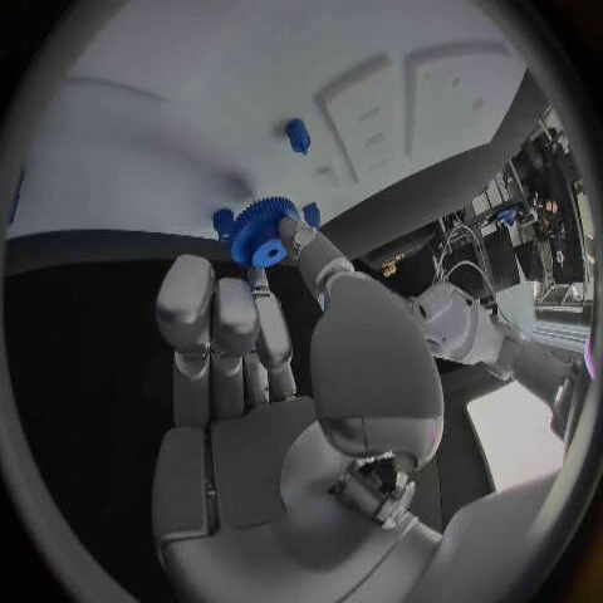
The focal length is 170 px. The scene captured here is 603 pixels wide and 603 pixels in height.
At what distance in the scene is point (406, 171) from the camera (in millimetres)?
168

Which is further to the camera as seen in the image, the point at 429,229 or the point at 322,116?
the point at 429,229

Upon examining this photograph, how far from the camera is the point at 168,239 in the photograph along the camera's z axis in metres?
0.156

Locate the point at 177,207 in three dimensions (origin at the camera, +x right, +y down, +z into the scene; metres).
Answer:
(-0.105, -0.067, 0.119)

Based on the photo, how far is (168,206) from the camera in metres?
0.113

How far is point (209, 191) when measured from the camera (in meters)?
0.122

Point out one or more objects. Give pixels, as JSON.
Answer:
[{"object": "blue gear", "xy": [261, 231]}]

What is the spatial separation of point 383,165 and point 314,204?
9.1cm

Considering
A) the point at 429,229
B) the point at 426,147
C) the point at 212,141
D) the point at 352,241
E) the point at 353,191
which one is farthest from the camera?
the point at 429,229

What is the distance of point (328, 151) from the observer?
4.92 inches

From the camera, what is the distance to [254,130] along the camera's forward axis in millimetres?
89

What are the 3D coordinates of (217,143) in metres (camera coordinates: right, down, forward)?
(-0.053, -0.085, 0.087)

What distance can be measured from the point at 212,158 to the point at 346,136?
102 millimetres

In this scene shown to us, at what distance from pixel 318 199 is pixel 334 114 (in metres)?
0.107

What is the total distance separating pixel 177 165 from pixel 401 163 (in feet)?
0.734

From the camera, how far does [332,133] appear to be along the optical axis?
0.353ft

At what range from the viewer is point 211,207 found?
14.1 cm

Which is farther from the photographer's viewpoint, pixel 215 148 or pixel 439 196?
pixel 439 196
